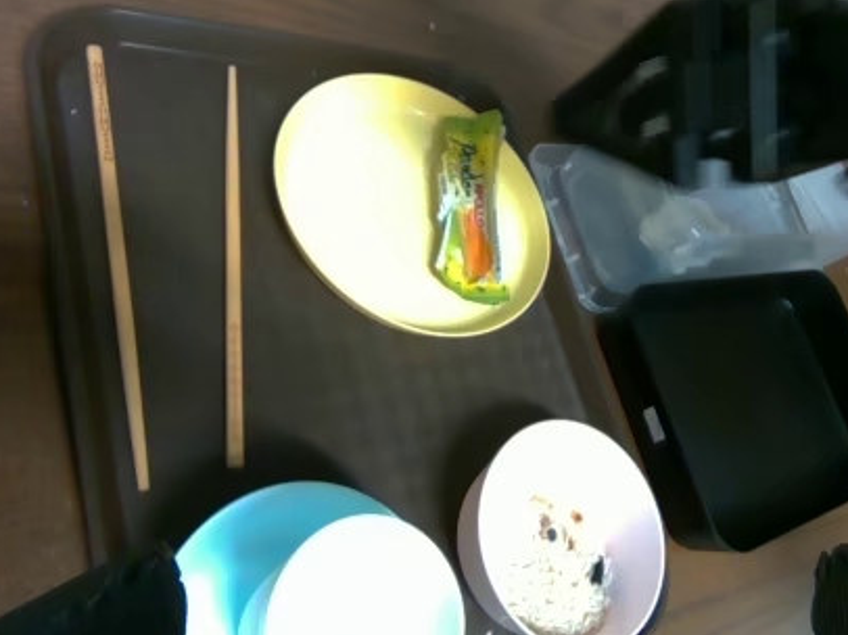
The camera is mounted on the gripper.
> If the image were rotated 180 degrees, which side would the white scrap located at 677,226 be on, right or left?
Left.
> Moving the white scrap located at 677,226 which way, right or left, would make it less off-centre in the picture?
Left.
